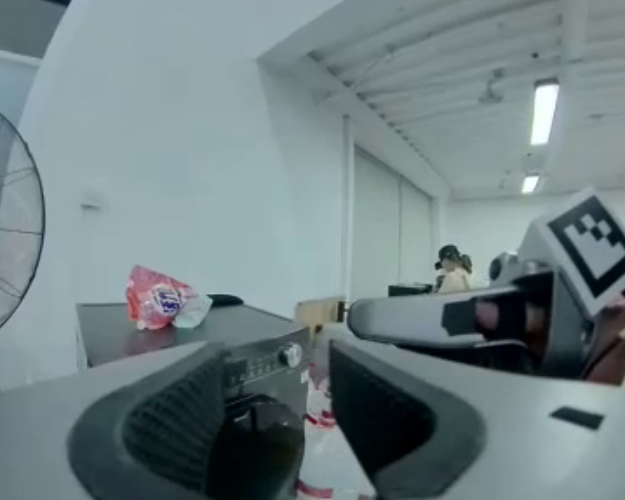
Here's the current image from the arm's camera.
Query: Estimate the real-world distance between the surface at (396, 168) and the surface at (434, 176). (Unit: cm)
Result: A string stretched from the surface at (396, 168) to the surface at (434, 176) would measure 116.7 cm.
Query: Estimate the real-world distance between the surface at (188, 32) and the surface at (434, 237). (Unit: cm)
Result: A string stretched from the surface at (188, 32) to the surface at (434, 237) would measure 476.0 cm.
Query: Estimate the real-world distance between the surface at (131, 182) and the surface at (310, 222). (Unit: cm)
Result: A string stretched from the surface at (131, 182) to the surface at (310, 222) would measure 133.7 cm.
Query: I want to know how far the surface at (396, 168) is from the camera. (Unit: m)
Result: The depth of the surface at (396, 168) is 3.652 m.
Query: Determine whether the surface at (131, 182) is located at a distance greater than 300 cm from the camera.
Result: Nope
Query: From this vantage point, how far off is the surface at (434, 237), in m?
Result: From the viewpoint of this photo, the surface at (434, 237) is 4.692 m away.
